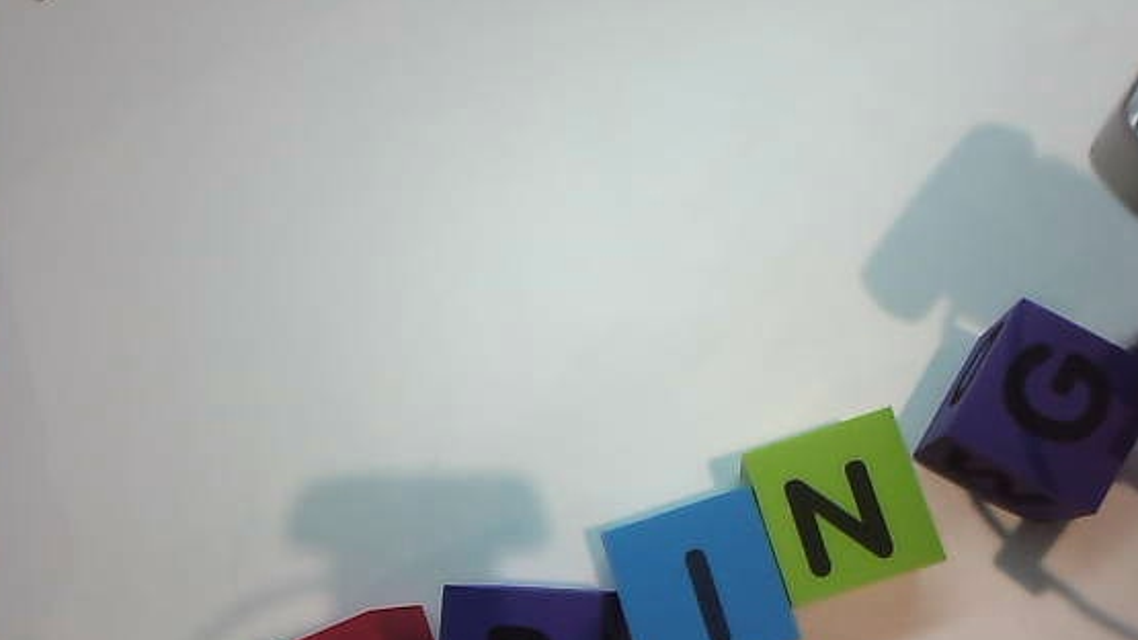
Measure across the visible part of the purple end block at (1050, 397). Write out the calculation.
Physical span ≈ 6.5 cm
Opposite edges: (992, 501), (1089, 330)
Span in the image = √((1089 − 992)² + (501 − 330)²) = 197 px
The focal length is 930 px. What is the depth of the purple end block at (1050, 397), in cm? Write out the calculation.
Depth = focal length × physical span ÷ span in the image = 930 × 6.5 ÷ 197 = 30.7 cm
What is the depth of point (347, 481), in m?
0.355
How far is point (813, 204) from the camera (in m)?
0.354
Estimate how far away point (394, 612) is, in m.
0.294
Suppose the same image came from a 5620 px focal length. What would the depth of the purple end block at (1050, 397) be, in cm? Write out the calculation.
Depth = focal length × physical span ÷ span in the image = 5620 × 6.5 ÷ 197 = 185.4 cm
